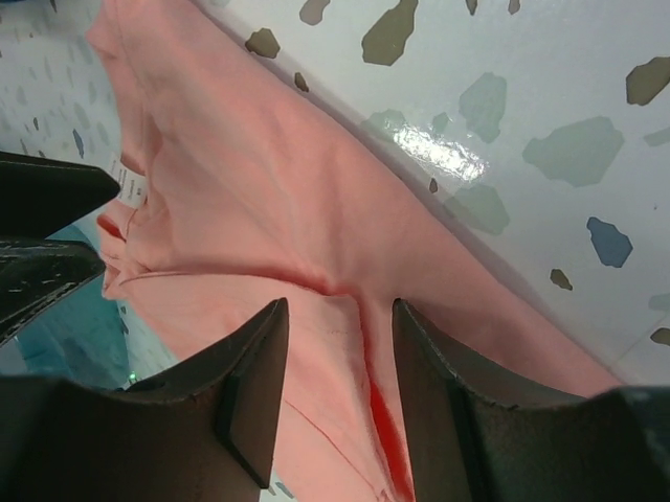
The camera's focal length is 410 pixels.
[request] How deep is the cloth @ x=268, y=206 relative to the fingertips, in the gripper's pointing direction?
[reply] About 4.5 cm.
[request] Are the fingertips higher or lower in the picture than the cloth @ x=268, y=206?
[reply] Lower.
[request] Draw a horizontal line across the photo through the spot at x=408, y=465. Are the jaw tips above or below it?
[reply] Above.
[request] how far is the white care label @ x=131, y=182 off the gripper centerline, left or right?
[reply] 12.8 cm left.
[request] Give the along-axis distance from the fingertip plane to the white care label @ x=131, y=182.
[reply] About 11.3 cm.
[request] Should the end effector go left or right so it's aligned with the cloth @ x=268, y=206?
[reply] Left.
